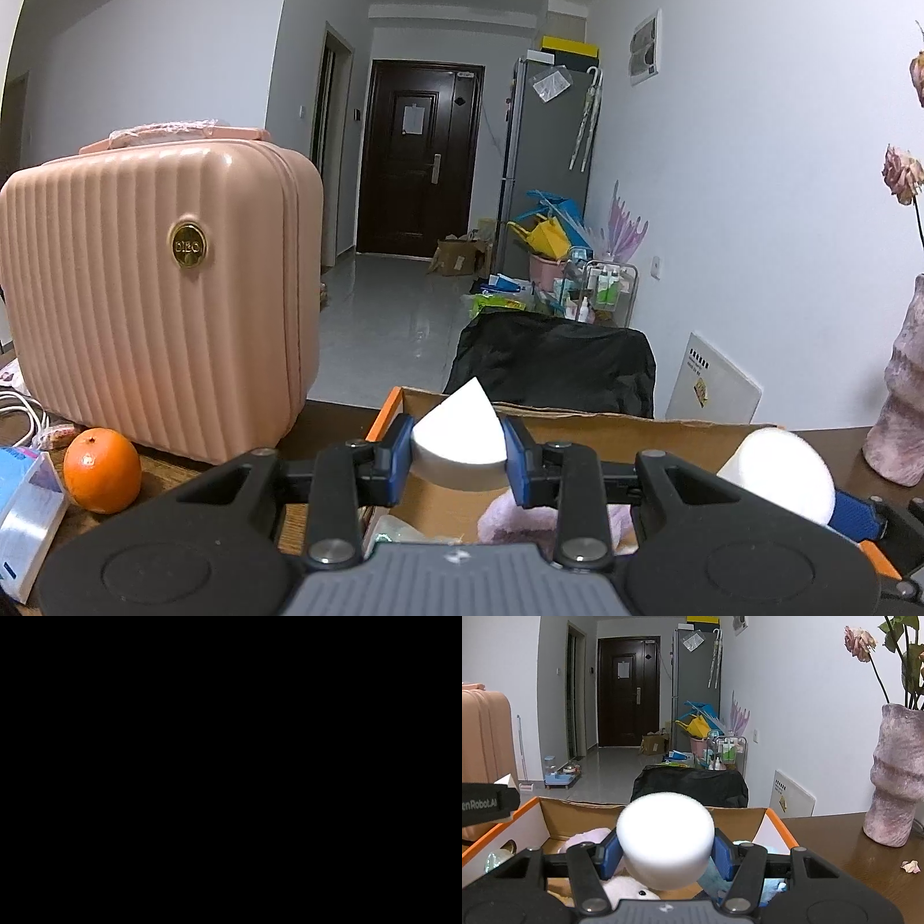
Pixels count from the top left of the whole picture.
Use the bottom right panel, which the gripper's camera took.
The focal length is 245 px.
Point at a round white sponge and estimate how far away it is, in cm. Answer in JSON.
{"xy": [664, 840], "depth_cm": 11.8}
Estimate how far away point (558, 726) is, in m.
2.86
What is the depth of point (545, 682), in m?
2.39
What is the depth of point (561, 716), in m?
2.96
